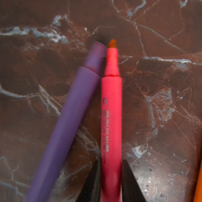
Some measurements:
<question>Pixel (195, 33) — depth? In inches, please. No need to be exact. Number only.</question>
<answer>4</answer>
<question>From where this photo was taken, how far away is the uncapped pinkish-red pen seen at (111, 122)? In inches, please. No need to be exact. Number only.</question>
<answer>3</answer>
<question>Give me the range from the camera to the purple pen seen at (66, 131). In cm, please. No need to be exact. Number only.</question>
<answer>9</answer>
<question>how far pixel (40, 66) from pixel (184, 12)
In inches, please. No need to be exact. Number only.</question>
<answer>5</answer>
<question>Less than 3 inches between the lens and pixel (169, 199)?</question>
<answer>no</answer>
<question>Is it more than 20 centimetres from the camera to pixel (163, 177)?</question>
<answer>no</answer>
